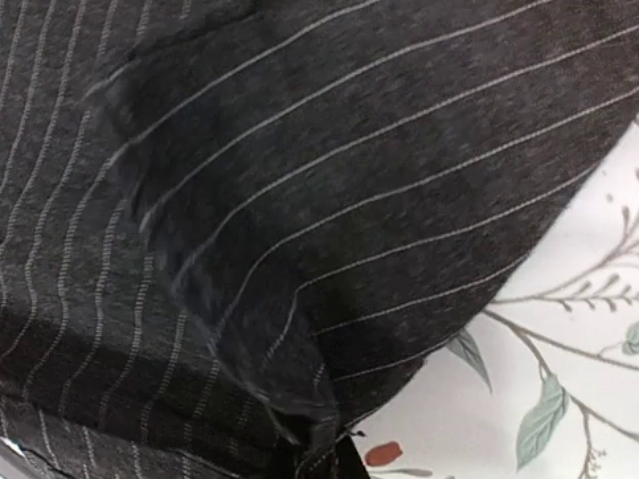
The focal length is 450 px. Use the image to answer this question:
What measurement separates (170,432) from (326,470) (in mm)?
55

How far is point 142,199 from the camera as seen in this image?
0.348 ft

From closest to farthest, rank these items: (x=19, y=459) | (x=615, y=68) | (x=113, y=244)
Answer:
(x=615, y=68), (x=113, y=244), (x=19, y=459)

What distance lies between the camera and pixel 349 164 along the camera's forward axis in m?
0.10

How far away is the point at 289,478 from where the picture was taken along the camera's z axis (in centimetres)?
7.2

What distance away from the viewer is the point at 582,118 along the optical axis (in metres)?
0.09

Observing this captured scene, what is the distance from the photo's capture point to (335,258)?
10.4 centimetres

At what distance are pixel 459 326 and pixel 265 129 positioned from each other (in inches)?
2.60

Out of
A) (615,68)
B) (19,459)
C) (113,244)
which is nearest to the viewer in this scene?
(615,68)

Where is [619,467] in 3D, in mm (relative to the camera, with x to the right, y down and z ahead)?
(91, 71, 104)

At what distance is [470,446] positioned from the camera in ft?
0.36

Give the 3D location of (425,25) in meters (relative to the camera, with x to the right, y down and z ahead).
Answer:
(0.024, -0.048, 0.092)

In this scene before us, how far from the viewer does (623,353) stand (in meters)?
0.10

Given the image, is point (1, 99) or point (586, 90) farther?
point (1, 99)

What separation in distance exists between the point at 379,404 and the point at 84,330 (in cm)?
8.4

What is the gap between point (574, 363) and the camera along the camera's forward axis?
0.337 ft

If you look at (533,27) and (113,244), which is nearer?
(533,27)

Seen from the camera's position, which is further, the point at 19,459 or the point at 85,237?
the point at 19,459

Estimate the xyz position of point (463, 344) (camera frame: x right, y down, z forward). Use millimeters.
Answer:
(36, 26, 107)

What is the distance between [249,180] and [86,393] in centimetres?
7.8

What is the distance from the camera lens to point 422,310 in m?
0.10

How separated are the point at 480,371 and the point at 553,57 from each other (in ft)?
0.26

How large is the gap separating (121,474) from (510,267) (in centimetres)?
12.0
